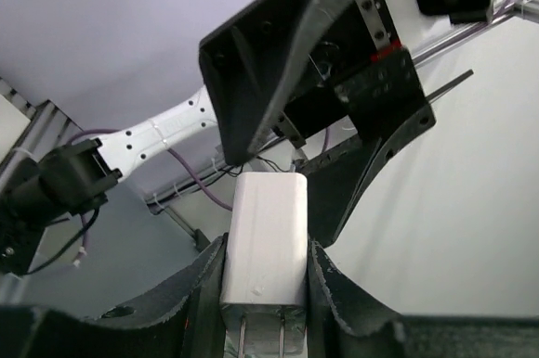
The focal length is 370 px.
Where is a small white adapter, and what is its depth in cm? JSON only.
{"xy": [263, 292], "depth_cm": 11.3}
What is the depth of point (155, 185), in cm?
86.5
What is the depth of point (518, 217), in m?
1.284
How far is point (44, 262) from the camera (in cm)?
50.2
